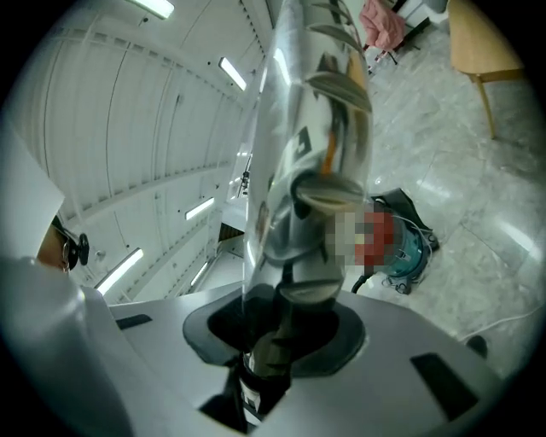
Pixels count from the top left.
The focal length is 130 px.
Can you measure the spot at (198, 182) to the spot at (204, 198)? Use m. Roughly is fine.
0.72 metres

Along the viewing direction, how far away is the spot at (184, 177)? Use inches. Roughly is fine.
85 inches

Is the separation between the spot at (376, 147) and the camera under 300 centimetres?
yes

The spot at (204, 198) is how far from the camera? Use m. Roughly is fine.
3.59 metres

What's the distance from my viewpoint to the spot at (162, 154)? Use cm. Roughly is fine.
158 centimetres

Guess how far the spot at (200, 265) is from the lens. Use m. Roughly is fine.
4.66 metres

